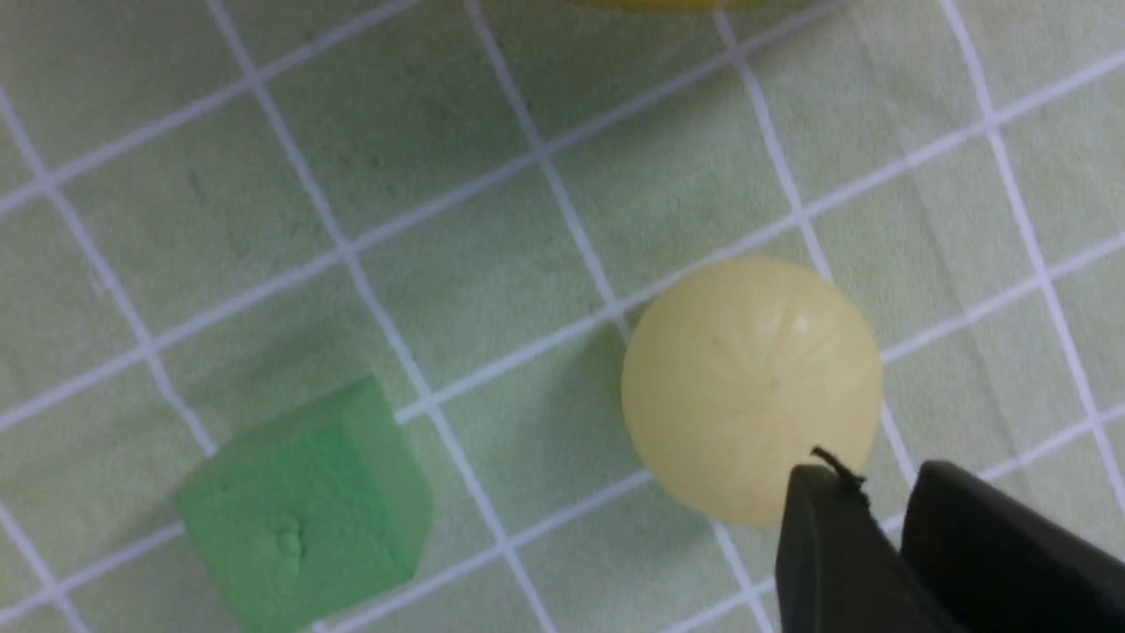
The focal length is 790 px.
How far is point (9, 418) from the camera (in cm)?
17.6
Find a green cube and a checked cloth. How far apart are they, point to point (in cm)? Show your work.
Green cube: at (299, 520), depth: about 15.1 cm
Checked cloth: at (396, 114), depth: about 17.3 cm
Difference in the image plane: about 8.4 cm
Depth difference = 17.3 - 15.1 = 2.2 cm
Distance = sqrt(difference in the image plane^2 + depth difference^2) = sqrt(8.4^2 + 2.2^2) = 8.7 cm
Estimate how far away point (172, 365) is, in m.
0.177
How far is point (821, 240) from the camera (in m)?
0.185
